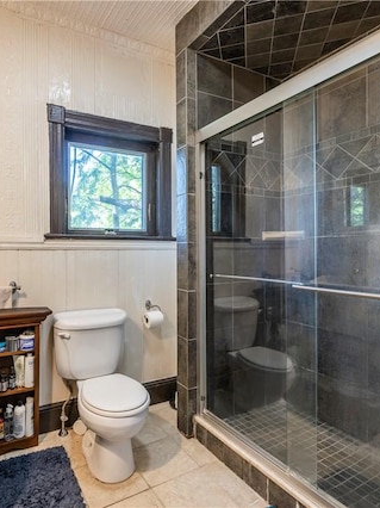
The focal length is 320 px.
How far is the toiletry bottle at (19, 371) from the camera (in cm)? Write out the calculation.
Opposite edges: (19, 355), (19, 387)
Actual span ≈ 17.8 cm
Span in the image = 387 − 355 = 32 px
Distance = focal length × actual span ÷ span in the image = 320 × 17.8 ÷ 32 = 178.0 cm
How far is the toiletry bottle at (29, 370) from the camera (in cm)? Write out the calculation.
Opposite edges: (29, 353), (28, 387)
Actual span ≈ 19.0 cm
Span in the image = √((29 − 28)² + (387 − 353)²) = 34 px
Distance = focal length × actual span ÷ span in the image = 320 × 19.0 ÷ 34 = 178.8 cm
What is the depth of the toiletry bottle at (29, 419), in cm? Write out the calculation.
Opposite edges: (29, 396), (29, 437)
Actual span ≈ 22.2 cm
Span in the image = 437 − 396 = 41 px
Distance = focal length × actual span ÷ span in the image = 320 × 22.2 ÷ 41 = 173.3 cm
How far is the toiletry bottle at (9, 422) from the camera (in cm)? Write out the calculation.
Opposite edges: (9, 403), (8, 440)
Actual span ≈ 19.6 cm
Span in the image = √((9 − 8)² + (440 − 403)²) = 37 px
Distance = focal length × actual span ÷ span in the image = 320 × 19.6 ÷ 37 = 169.5 cm
